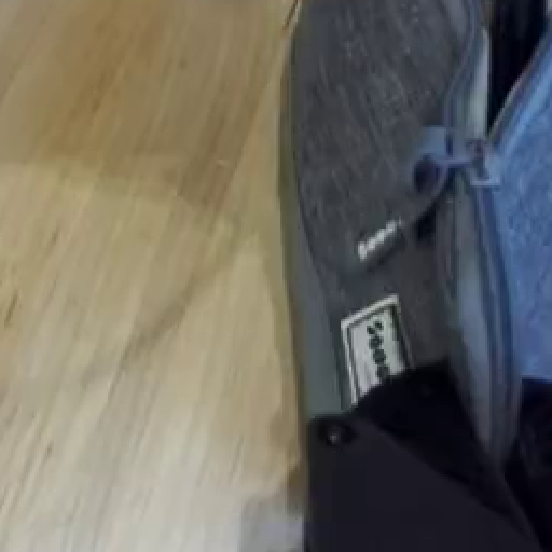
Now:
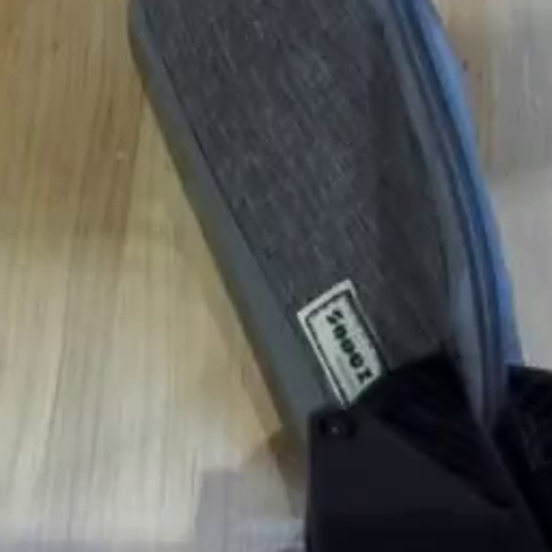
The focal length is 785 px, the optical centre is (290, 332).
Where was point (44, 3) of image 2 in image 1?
[180, 27]
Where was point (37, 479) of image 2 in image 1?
[89, 439]
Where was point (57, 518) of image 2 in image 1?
[99, 478]
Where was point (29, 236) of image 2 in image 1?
[126, 222]
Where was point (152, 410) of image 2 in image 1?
[207, 395]
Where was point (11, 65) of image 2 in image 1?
[141, 76]
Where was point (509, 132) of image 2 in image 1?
out of view
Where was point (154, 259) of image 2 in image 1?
[235, 258]
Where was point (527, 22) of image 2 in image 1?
out of view
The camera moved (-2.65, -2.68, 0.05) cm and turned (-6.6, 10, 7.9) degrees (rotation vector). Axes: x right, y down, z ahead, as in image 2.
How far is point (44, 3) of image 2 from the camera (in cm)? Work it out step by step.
Match in image 1: (180, 27)
Lens distortion: small
With the camera's turn undone = (180, 27) rotated by (6.6, -10, -7.9) degrees = (-27, -70)
Parallax in y = -70 − 3 = -73 px
Pixels from centre = -70 − 332 = -402 px
Depth = (focal length × move down − pixels from centre × move ahead) / parallax = (785 × (-2.68) − (-402) × 0.05) / (-73) = (-2103.8 − (-20.1)) / (-73) = -2083.7 / (-73) = 28.5 cm
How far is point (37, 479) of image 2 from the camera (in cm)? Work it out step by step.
Match in image 1: (89, 439)
Lens distortion: small
With the camera's turn undone = (89, 439) rotated by (6.6, -10, -7.9) degrees = (-50, 389)
Parallax in y = 389 − 479 = -90 px
Pixels from centre = 389 − 332 = 57 px
Depth = (focal length × move down − pixels from centre × move ahead) / parallax = (785 × (-2.68) − 57 × 0.05) / (-90) = (-2103.8 − 2.85) / (-90) = -2106.65 / (-90) = 23.4 cm
